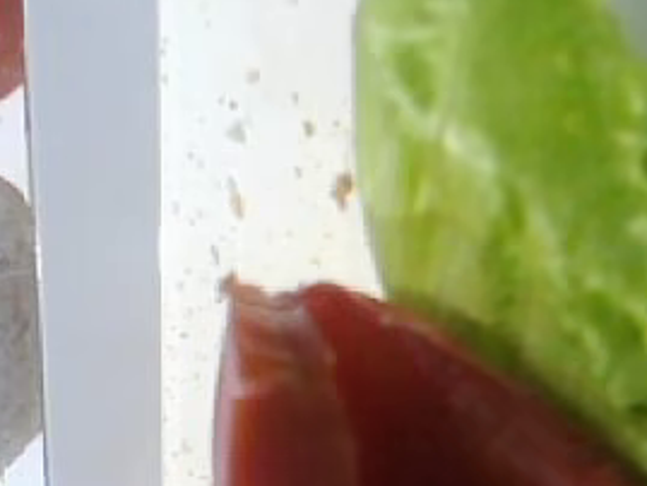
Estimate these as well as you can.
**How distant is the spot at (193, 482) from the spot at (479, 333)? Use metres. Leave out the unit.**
0.141

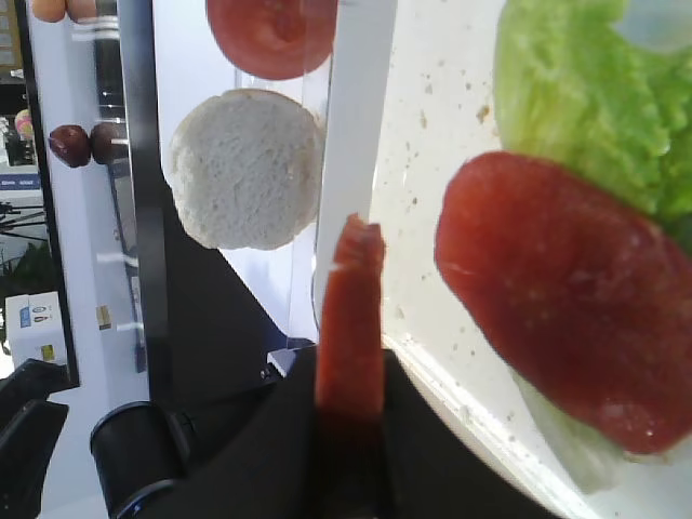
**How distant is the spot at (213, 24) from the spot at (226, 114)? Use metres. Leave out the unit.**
0.039

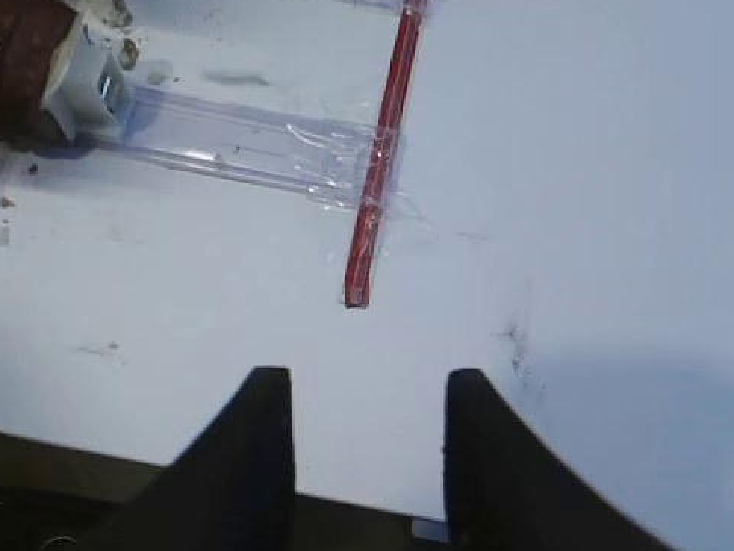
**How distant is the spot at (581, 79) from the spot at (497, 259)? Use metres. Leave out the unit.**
0.105

